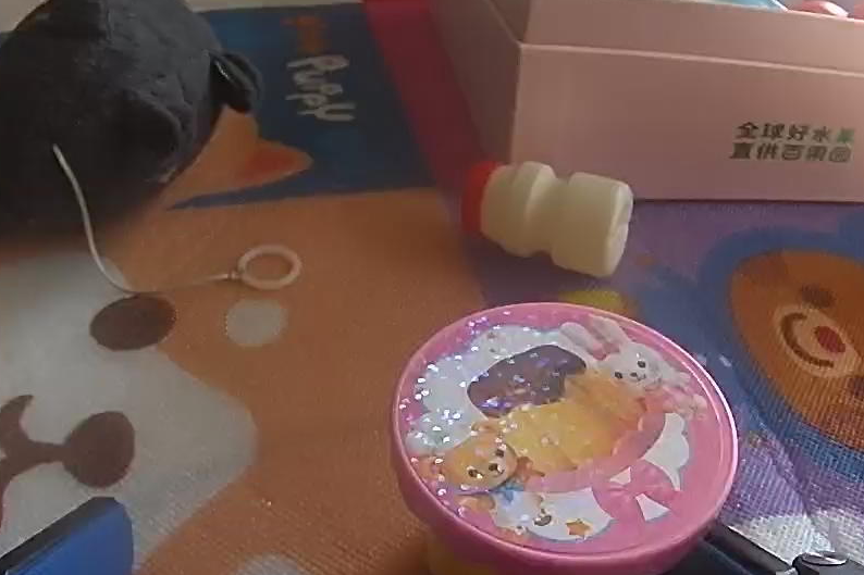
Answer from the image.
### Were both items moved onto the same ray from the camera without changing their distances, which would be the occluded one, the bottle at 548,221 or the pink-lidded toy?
the bottle

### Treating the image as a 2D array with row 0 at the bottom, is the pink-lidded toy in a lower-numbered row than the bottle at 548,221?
yes

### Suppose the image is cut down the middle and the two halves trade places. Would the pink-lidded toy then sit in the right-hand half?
no

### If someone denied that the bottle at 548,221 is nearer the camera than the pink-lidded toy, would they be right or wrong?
right

